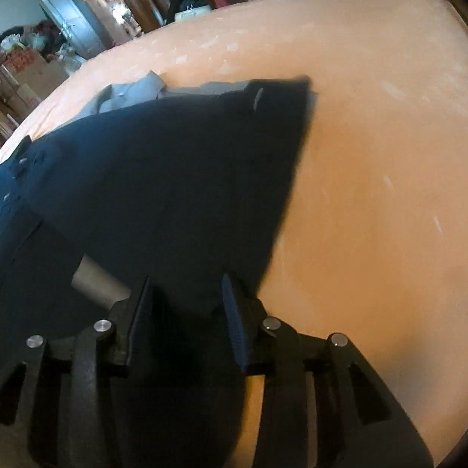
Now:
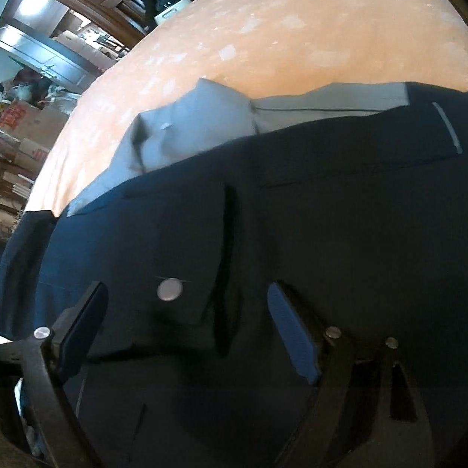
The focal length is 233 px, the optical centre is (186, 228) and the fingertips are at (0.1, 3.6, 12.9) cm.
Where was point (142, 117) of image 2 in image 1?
[112, 86]
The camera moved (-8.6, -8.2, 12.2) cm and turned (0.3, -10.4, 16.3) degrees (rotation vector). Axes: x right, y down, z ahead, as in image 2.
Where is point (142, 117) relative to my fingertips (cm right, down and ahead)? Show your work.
Match in image 1: (112, 86)
Lens distortion: too large to triangulate
Depth by eye ≈ 27.5 cm
Right of the camera ≈ -5.7 cm
Down from the camera ≈ -14.4 cm
Offset = (right, down, depth) − fingertips = (-5.7, -14.4, 27.5) − (0.1, 3.6, 12.9) = (-5.8, -18.0, 14.6) cm
Would the fingertips close on that exact spot? no
